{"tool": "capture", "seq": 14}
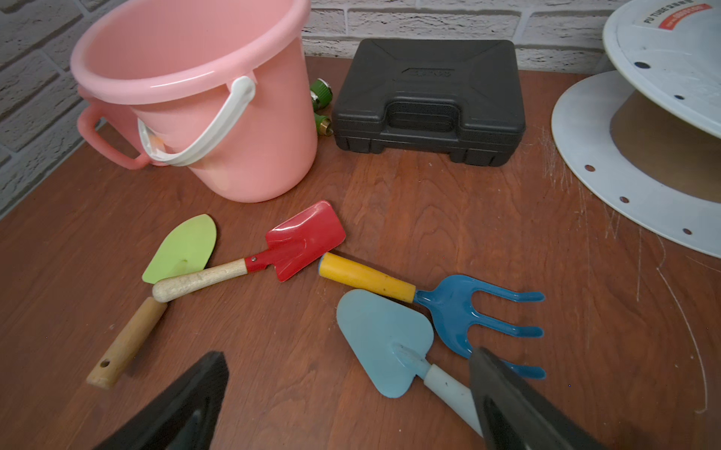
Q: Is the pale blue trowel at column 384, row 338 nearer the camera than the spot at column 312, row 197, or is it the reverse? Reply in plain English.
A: Between the pale blue trowel at column 384, row 338 and the spot at column 312, row 197, the one more in the foreground is the pale blue trowel at column 384, row 338.
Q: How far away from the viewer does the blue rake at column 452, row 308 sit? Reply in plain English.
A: The distance from the camera to the blue rake at column 452, row 308 comes out to 9.7 inches.
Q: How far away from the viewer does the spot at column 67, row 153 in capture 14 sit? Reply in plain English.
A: Looking through the camera, the spot at column 67, row 153 in capture 14 is about 20.5 inches away.
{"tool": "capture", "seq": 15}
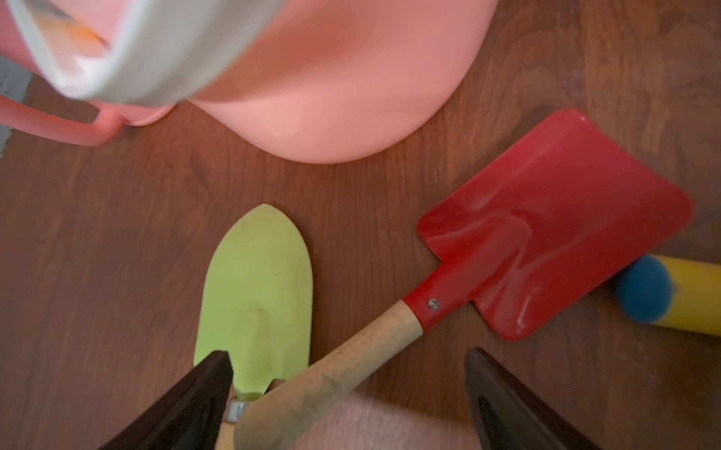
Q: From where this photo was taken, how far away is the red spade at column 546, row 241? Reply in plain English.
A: Measured from the camera, the red spade at column 546, row 241 is 4.5 inches away.
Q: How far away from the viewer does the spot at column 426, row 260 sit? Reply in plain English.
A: The image puts the spot at column 426, row 260 at a depth of 5.4 inches.
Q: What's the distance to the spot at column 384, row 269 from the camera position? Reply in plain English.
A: Along the camera's viewing axis, the spot at column 384, row 269 is 5.6 inches out.
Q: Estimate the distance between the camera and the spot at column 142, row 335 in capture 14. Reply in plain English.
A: Measured from the camera, the spot at column 142, row 335 in capture 14 is 10.3 inches away.
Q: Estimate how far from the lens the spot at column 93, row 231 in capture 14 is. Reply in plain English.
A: Looking through the camera, the spot at column 93, row 231 in capture 14 is about 14.6 inches away.
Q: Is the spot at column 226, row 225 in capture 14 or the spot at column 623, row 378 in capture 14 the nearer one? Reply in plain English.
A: The spot at column 226, row 225 in capture 14 and the spot at column 623, row 378 in capture 14 differ in depth, and the closer of them is the spot at column 623, row 378 in capture 14.
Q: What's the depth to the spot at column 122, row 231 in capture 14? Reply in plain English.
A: The distance from the camera to the spot at column 122, row 231 in capture 14 comes out to 14.3 inches.
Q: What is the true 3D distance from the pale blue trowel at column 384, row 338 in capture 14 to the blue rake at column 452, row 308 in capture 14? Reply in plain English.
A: The segment joining the pale blue trowel at column 384, row 338 in capture 14 and the blue rake at column 452, row 308 in capture 14 has a length of 2.8 inches.
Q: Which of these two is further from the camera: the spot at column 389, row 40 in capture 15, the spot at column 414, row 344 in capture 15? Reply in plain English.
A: Of the pair the spot at column 389, row 40 in capture 15 and the spot at column 414, row 344 in capture 15, the one farther out is the spot at column 414, row 344 in capture 15.
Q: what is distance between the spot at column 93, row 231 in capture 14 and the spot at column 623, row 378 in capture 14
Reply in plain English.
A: The real-world distance between the spot at column 93, row 231 in capture 14 and the spot at column 623, row 378 in capture 14 is approximately 25.0 inches.
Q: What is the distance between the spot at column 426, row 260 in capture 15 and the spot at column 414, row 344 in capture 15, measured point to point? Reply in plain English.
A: Measured in 3D, the distance from the spot at column 426, row 260 in capture 15 to the spot at column 414, row 344 in capture 15 is 1.6 inches.
